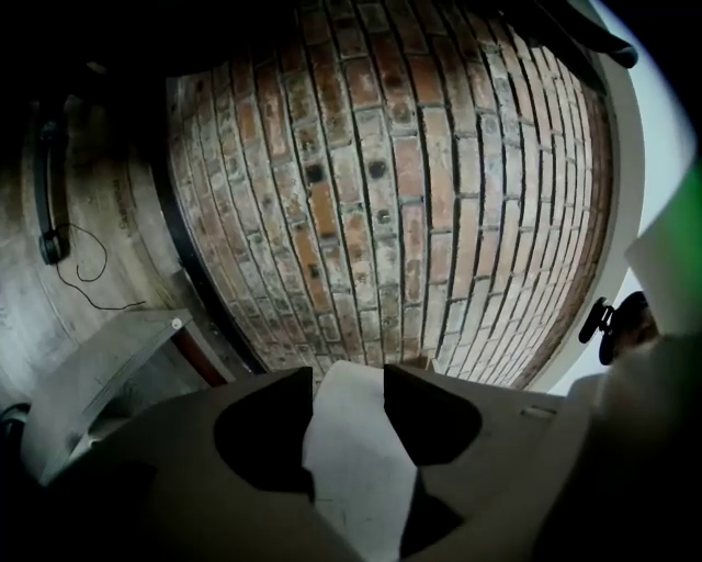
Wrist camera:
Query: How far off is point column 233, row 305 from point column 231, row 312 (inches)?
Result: 1.3in
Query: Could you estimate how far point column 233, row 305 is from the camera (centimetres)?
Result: 47.1cm
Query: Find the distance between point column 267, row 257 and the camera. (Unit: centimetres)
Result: 37.2cm
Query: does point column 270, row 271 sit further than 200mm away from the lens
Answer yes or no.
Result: yes
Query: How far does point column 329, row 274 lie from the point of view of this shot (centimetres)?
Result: 37.9cm
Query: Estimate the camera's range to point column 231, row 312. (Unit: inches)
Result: 19.1in
